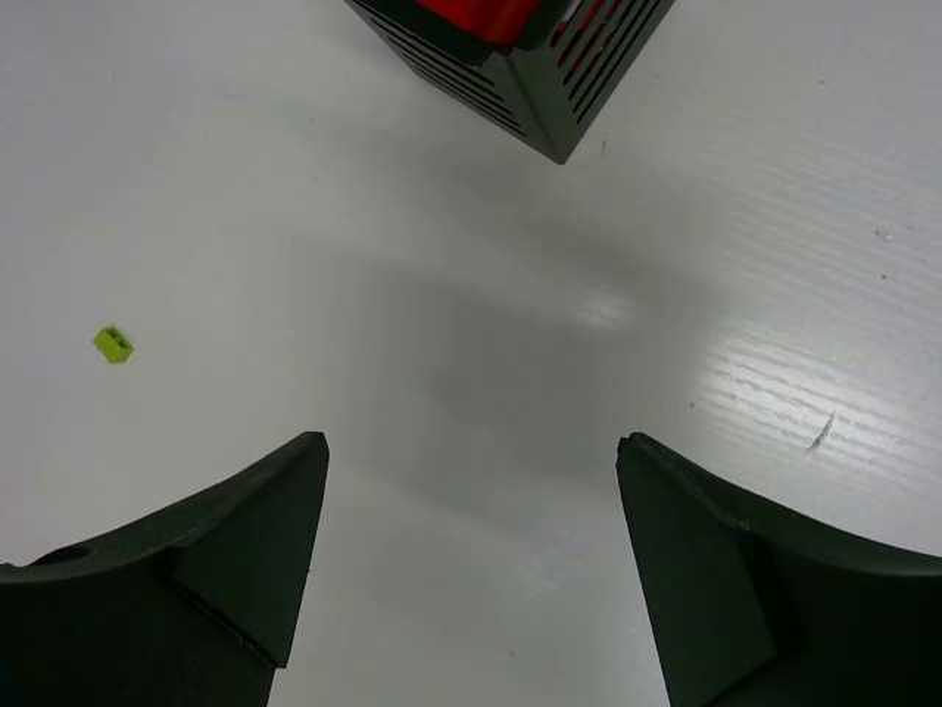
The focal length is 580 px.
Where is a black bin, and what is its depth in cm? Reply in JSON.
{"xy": [540, 87], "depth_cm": 15.0}
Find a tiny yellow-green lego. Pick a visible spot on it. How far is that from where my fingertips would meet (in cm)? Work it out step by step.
Where the fingertips would meet: pixel (470, 445), depth: about 14.9 cm
Tiny yellow-green lego: pixel (112, 345), depth: about 28.2 cm
Ahead = object depth - fingertip depth = 28.2 - 14.9 = 13.3 cm
Right of the fingertips: about -17.8 cm
Down from the fingertips: about -2.9 cm
Distance = sqrt(ahead^2 + right^2 + down^2) = sqrt(13.3^2 + (-17.8)^2 + (-2.9)^2) = 22.4 cm
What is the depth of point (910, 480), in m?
0.20
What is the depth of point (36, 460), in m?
0.31
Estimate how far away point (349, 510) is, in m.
0.26
